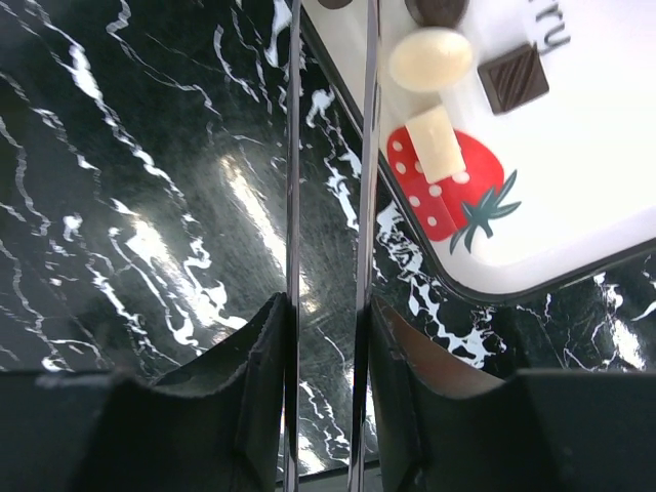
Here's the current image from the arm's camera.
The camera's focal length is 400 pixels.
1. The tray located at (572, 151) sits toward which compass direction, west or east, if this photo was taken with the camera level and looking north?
east
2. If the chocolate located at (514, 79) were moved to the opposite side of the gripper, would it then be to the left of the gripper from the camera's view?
yes
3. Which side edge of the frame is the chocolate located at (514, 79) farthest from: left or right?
left
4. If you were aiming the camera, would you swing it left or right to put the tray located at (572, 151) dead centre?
right
